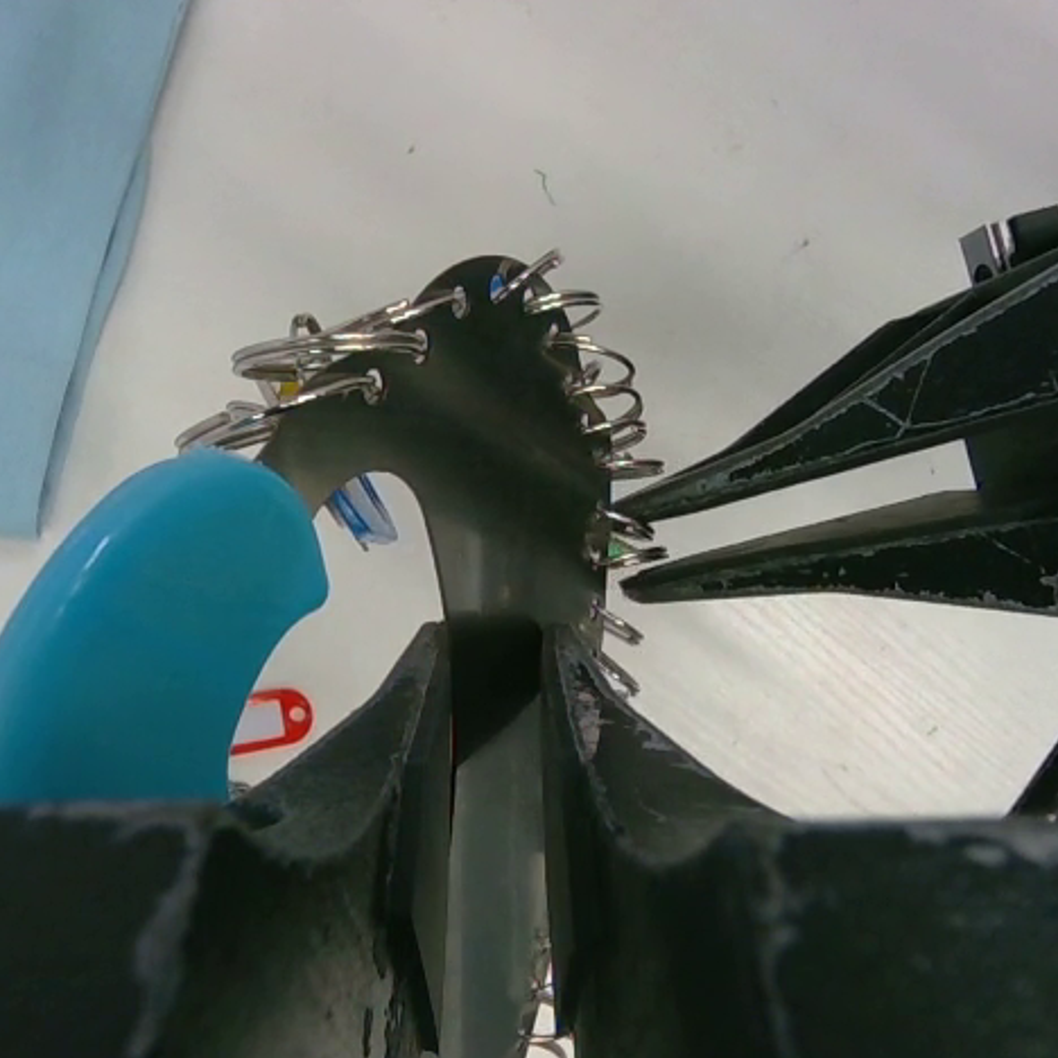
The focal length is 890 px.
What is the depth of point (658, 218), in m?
0.368
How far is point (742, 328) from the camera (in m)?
0.366
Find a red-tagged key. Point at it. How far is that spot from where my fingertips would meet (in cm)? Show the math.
Where the fingertips would meet: at (496, 639), depth ≈ 14.9 cm
Red-tagged key: at (274, 729), depth ≈ 34.4 cm
Forward = object depth − fingertip depth = 34.4 − 14.9 = 19.5 cm
Right of the fingertips ≈ -9.0 cm
Down from the fingertips ≈ 6.1 cm
Distance = √(forward² + right² + down²) = √(19.5² + (-9.0)² + 6.1²) = 22.3 cm
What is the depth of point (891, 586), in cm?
14.6
